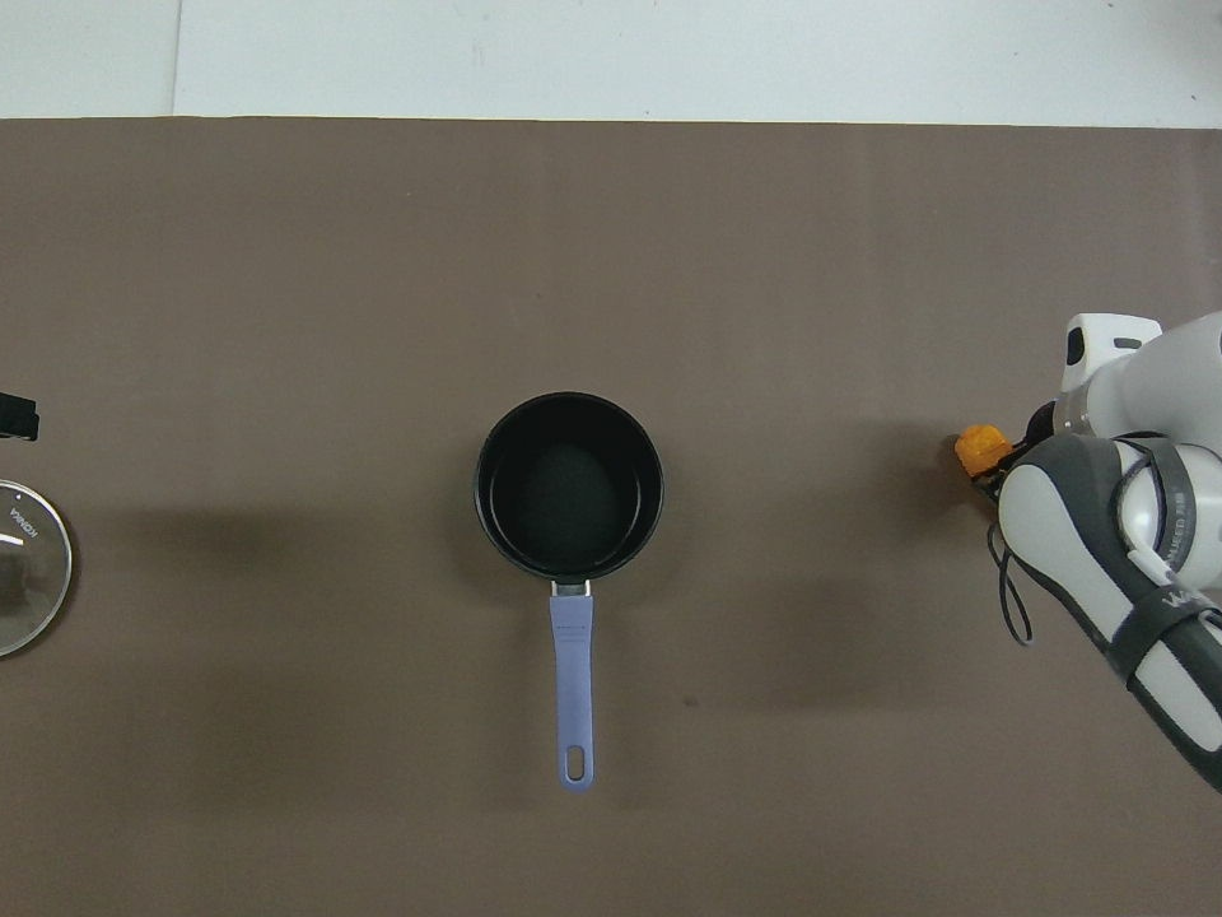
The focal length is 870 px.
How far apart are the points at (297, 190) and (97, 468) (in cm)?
34.9
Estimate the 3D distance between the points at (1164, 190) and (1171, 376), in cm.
49.9
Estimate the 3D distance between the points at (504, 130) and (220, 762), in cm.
70.1
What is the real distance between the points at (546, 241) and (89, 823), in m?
0.718
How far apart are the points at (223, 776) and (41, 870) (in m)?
0.182
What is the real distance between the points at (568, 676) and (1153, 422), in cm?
47.4
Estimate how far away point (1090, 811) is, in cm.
84.6
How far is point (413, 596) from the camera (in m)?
0.860
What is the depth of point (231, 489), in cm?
87.4
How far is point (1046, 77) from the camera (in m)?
0.944
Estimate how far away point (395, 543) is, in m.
0.866
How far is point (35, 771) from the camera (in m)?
0.822
